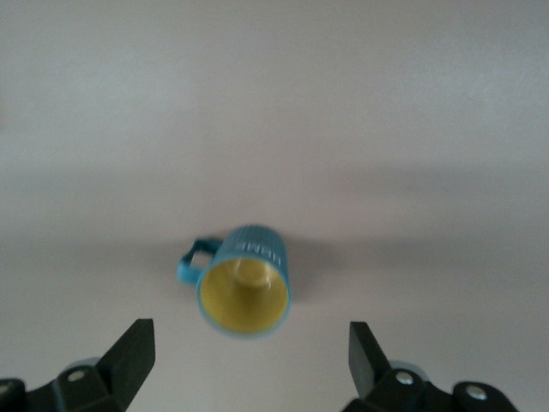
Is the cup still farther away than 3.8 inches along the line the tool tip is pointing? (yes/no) Yes
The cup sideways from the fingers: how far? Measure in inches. Left: 1.0 inches
